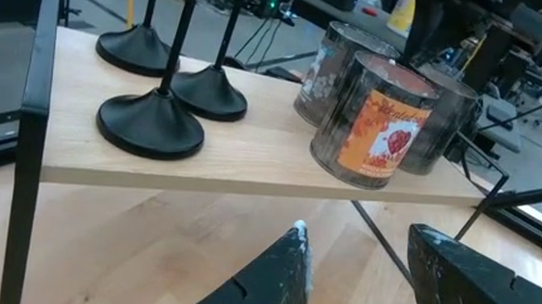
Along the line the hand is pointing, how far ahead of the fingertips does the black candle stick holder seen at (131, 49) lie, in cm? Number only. 25.7
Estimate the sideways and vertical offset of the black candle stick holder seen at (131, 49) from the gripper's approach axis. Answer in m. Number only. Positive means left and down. (0.168, -0.033)
